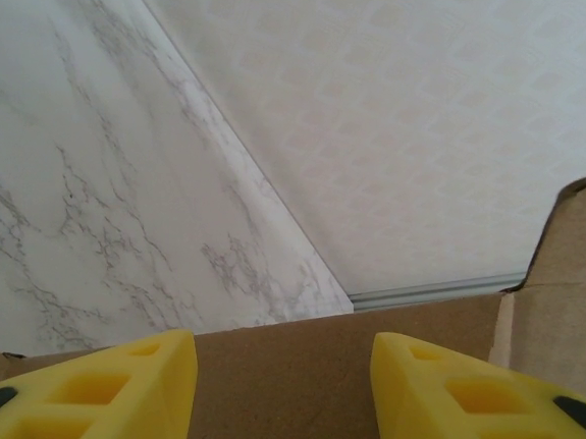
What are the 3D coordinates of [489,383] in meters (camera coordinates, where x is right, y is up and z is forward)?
(0.034, -0.029, 0.069)

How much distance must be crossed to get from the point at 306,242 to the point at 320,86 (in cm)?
27.0

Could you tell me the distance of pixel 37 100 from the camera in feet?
0.747

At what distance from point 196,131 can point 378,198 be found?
1.062 ft

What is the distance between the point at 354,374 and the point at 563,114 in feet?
1.610

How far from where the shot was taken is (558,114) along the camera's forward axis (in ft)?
1.529

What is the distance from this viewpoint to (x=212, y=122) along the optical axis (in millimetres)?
426

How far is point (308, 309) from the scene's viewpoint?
0.598 m

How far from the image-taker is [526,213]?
63.1 centimetres

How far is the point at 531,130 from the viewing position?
1.602 ft

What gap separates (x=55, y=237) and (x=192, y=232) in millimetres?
138

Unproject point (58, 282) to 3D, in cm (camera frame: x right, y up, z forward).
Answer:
(-13.2, -3.5, 21.8)

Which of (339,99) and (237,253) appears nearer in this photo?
(237,253)

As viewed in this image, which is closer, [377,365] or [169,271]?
[377,365]

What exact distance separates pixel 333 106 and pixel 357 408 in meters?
0.413

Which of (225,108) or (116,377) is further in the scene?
(225,108)

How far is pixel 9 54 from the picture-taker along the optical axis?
0.714 feet

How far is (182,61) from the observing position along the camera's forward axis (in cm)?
39.1

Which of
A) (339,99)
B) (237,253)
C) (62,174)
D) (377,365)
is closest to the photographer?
(377,365)

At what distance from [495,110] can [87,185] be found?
1.431ft

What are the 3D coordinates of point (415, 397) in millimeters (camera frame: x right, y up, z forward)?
(20, -30, 66)

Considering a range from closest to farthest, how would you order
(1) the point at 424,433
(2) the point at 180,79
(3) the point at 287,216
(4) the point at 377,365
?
(1) the point at 424,433
(4) the point at 377,365
(2) the point at 180,79
(3) the point at 287,216

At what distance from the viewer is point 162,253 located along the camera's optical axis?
1.008 feet
